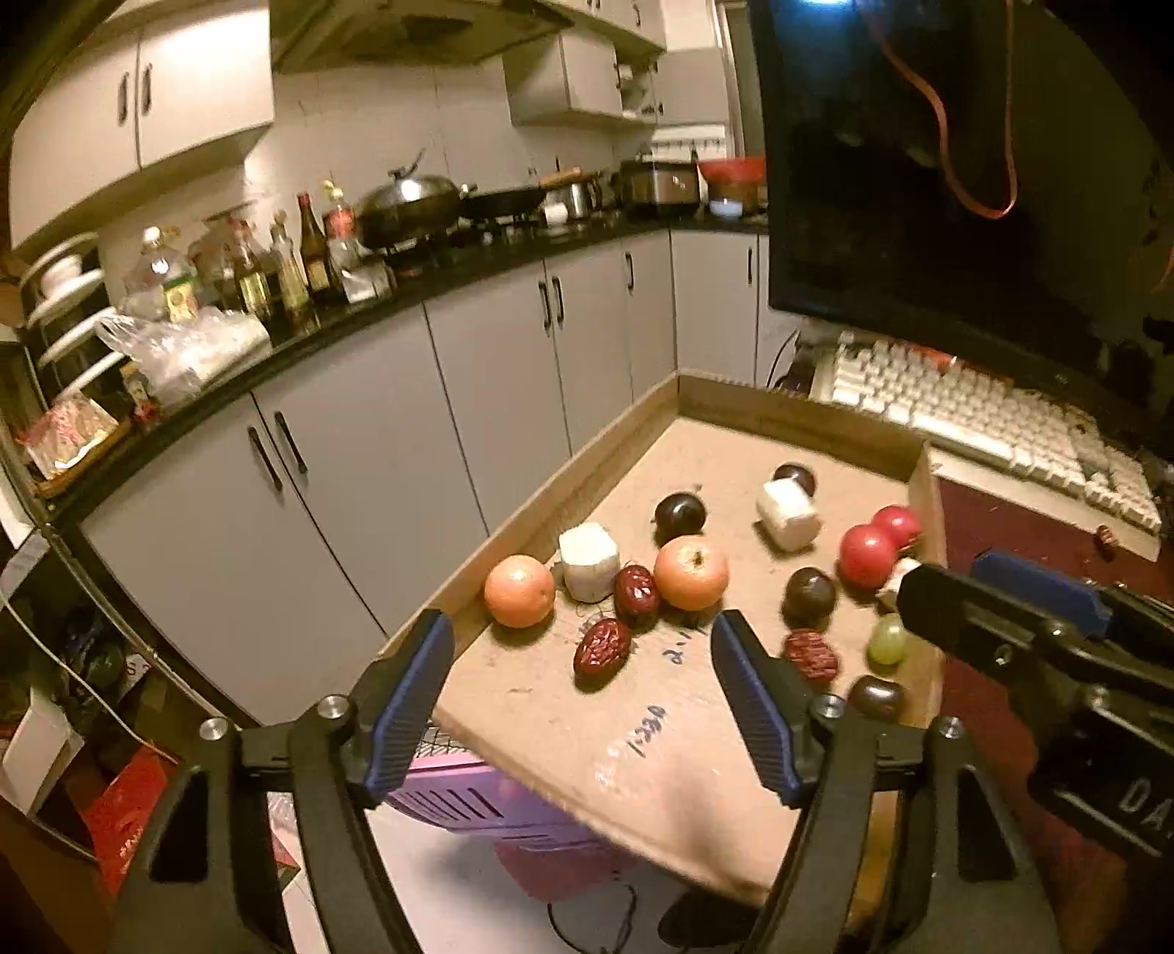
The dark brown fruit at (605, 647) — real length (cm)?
2.9 centimetres
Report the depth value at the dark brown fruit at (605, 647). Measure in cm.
17.4 centimetres
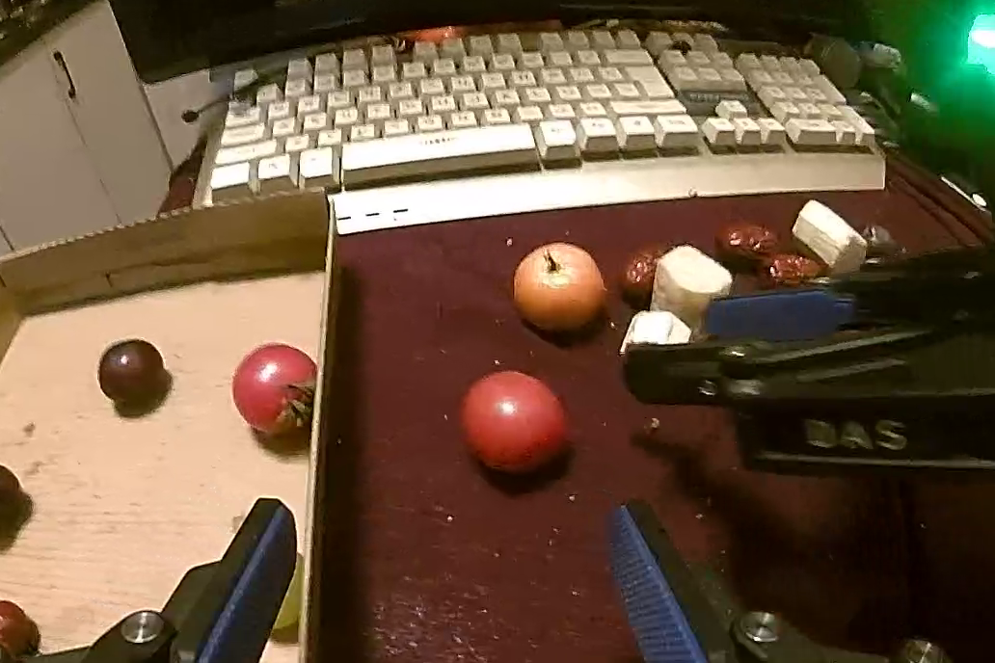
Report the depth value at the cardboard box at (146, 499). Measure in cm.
18.2 centimetres
